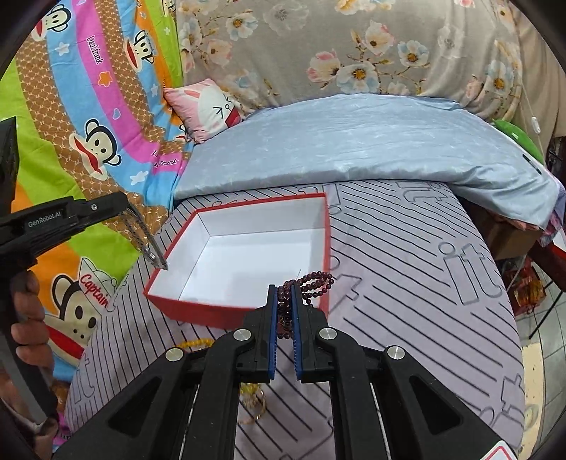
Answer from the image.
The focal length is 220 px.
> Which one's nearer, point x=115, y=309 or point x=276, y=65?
Point x=115, y=309.
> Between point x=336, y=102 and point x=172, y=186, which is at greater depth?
Point x=336, y=102.
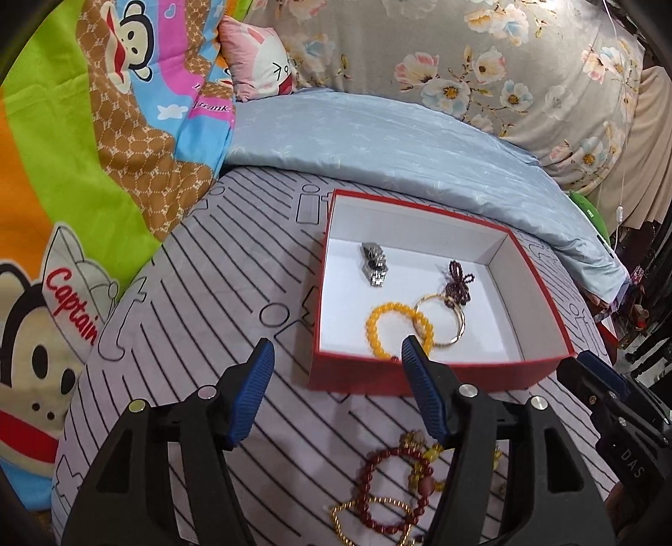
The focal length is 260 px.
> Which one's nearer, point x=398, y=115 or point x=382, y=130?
Point x=382, y=130.
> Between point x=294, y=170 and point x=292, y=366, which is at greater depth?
Point x=294, y=170.
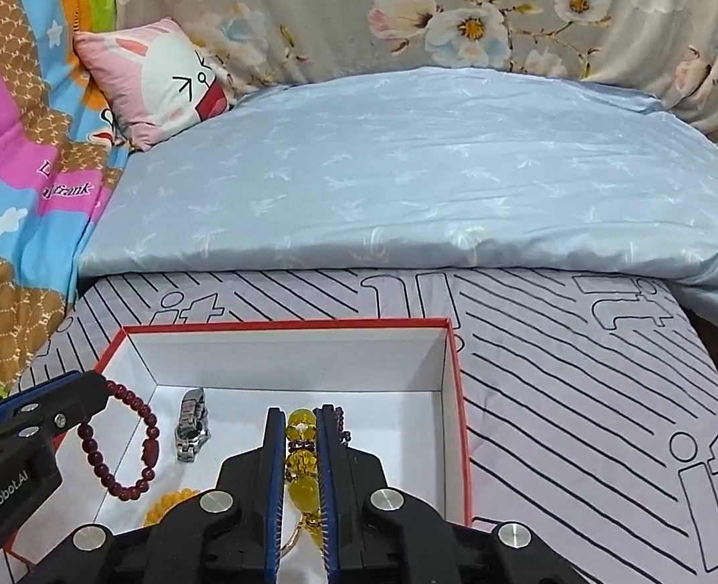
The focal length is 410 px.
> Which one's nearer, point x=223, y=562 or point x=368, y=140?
Point x=223, y=562.
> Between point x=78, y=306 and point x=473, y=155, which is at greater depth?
Point x=473, y=155.
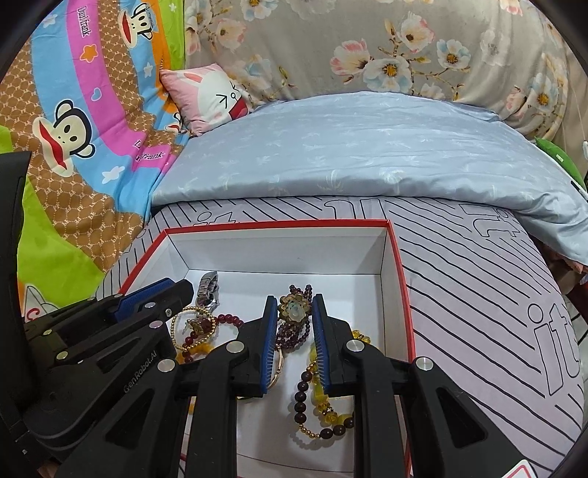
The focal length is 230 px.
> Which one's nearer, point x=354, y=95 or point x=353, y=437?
Point x=353, y=437.
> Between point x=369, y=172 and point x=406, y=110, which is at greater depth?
Point x=406, y=110.
